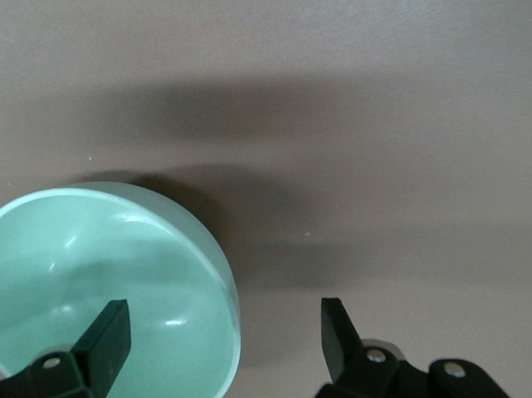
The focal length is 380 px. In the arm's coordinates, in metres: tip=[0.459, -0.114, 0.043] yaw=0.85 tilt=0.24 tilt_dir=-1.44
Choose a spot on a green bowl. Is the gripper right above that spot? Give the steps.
Green bowl: at (62, 251)
Where the gripper would land: (225, 310)
Error right in the image: about -0.102 m
Error up in the image: about 0.001 m
Image right, in the arm's axes = (cos(yaw), sin(yaw)) = (cos(0.85), sin(0.85)) = (0.660, 0.751)
Image up, in the arm's axes = (-sin(yaw), cos(yaw)) = (-0.751, 0.660)
Move = error right * image right + error up * image up = -0.102 * (0.660, 0.751) + 0.001 * (-0.751, 0.660) = (-0.068, -0.076) m
Target = tip + move = (0.459, -0.114) + (-0.068, -0.076) = (0.391, -0.190) m
Length of the move = sqrt((-0.068)^2 + (-0.076)^2) = 0.102 m
Lined up (within 0.02 m)? 0.102 >= 0.02, so no
